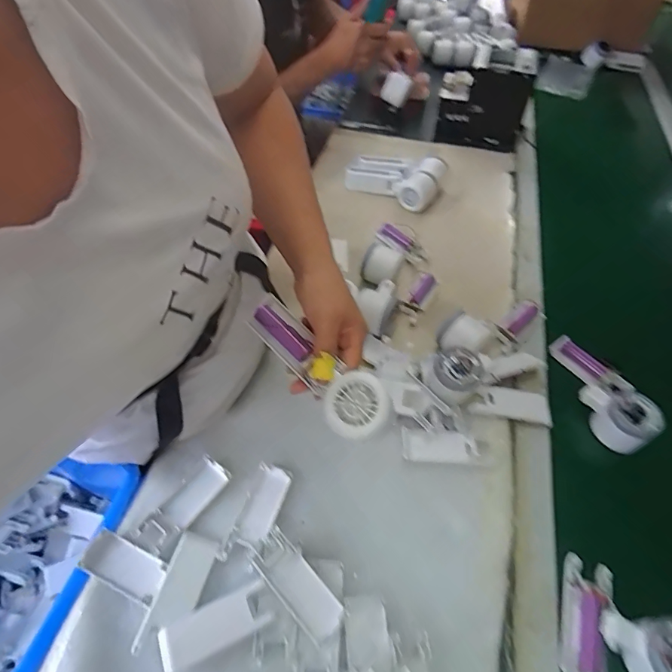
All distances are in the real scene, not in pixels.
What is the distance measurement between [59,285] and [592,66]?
147.8cm

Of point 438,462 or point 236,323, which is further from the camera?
point 438,462

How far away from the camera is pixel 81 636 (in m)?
0.39

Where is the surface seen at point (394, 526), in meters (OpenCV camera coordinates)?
(0.062, 0.204, 0.459)

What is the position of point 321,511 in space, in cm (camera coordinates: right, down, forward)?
(-1.6, 19.2, 47.0)

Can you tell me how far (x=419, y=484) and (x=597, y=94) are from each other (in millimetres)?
1200

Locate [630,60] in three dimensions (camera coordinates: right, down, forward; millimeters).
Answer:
(817, -762, 1190)

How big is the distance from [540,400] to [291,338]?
34.6cm

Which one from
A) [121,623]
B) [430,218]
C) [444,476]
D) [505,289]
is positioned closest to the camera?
[121,623]

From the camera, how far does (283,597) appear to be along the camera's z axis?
0.41 m

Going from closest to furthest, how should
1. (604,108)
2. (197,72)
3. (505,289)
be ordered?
(197,72) < (505,289) < (604,108)

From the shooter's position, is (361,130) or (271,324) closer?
(271,324)

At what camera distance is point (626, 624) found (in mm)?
392

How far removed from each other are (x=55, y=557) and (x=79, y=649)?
0.30 meters

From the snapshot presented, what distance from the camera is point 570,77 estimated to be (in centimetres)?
116.9

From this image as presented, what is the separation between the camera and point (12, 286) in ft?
0.63

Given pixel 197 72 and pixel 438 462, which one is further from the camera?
pixel 438 462

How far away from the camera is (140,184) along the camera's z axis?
0.765 feet

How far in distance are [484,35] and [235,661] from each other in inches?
59.52

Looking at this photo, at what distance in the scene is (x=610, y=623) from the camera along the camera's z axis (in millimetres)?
396

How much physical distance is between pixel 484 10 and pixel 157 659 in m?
1.65

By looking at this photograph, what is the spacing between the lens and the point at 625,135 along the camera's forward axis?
1.07m

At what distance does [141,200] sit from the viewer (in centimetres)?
23.4
